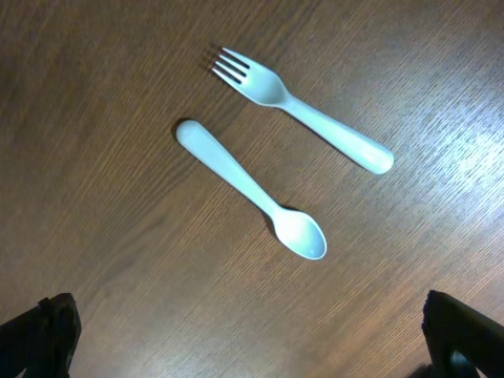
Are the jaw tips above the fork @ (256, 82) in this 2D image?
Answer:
No.
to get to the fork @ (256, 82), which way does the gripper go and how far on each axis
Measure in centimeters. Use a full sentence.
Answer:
To bring the fingertips to the fork, the gripper must move 0.9 cm to the right, 3.8 cm up and 18.9 cm forward.
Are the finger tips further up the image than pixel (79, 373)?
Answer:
Yes.
